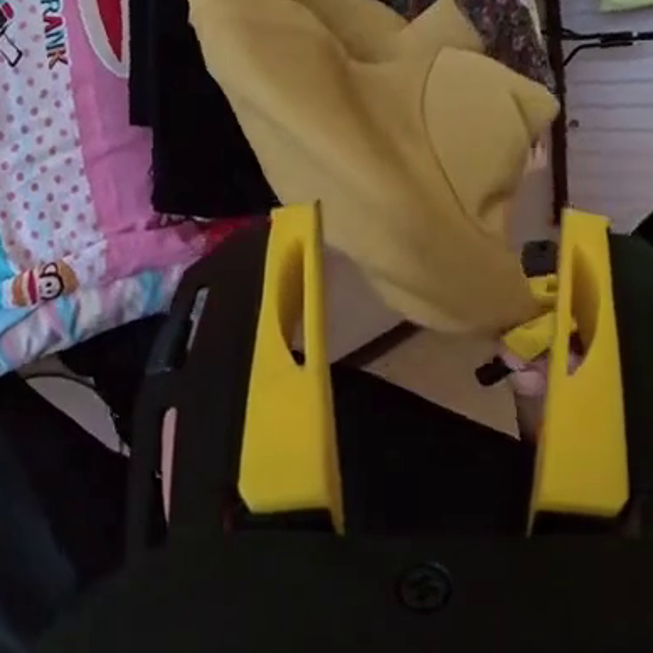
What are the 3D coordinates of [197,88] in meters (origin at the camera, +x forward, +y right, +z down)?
(0.430, -0.138, -0.225)

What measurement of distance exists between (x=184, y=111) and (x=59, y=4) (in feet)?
0.606

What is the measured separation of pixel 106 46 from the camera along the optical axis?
42.6cm

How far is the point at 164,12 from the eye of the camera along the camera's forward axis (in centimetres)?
38.6

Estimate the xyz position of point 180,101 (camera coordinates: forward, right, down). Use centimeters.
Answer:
(43.0, -15.3, -21.0)

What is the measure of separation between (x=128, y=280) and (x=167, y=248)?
0.182 feet

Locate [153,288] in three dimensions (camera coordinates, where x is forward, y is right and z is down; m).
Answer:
(0.529, -0.195, -0.036)

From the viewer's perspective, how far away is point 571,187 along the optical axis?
1.921 m

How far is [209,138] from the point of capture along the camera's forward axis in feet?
1.509

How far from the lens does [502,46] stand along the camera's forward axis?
73.1cm

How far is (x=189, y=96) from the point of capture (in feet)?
1.414

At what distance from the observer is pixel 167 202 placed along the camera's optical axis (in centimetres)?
48.2

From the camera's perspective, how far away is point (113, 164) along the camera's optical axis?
0.473 meters

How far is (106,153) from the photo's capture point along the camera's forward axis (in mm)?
466
